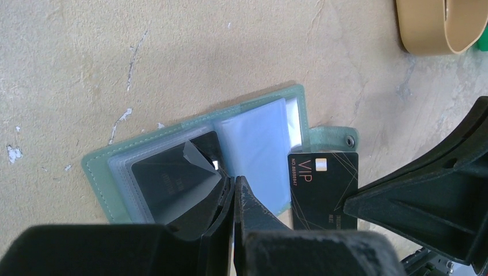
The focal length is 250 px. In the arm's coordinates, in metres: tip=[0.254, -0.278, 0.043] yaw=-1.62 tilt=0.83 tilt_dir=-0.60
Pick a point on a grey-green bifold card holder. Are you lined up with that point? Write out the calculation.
Grey-green bifold card holder: at (232, 142)
Spot straight below the gripper: (218, 172)
Offset right in the picture ≈ 0.009 m
Offset up in the picture ≈ 0.020 m
Picture right, in the arm's axes = (cos(yaw), sin(yaw)) = (cos(-1.62), sin(-1.62)) = (-0.049, -0.999)
Picture up, in the arm's axes = (-sin(yaw), cos(yaw)) = (0.999, -0.049)
Move = offset right × picture right + offset up × picture up = 0.009 × (-0.049, -0.999) + 0.020 × (0.999, -0.049) = (0.020, -0.010) m
Target = tip + move = (0.254, -0.278) + (0.020, -0.010) = (0.274, -0.288) m
Distance to move = √(0.020² + (-0.010)²) = 0.022 m
Lined up (within 0.02 m)? 0.022 ≥ 0.02, so no
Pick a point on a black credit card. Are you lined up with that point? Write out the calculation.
Black credit card: at (322, 171)
Spot straight below the gripper: (218, 172)
Offset right in the picture ≈ 0.083 m
Offset up in the picture ≈ -0.007 m
Picture right, in the arm's axes = (cos(yaw), sin(yaw)) = (cos(-1.62), sin(-1.62)) = (-0.049, -0.999)
Picture up, in the arm's axes = (-sin(yaw), cos(yaw)) = (0.999, -0.049)
Move = offset right × picture right + offset up × picture up = 0.083 × (-0.049, -0.999) + (-0.007) × (0.999, -0.049) = (-0.011, -0.083) m
Target = tip + move = (0.254, -0.278) + (-0.011, -0.083) = (0.243, -0.361) m
Distance to move = √((-0.011)² + (-0.083)²) = 0.084 m
Lined up (within 0.02 m)? 0.084 ≥ 0.02, so no
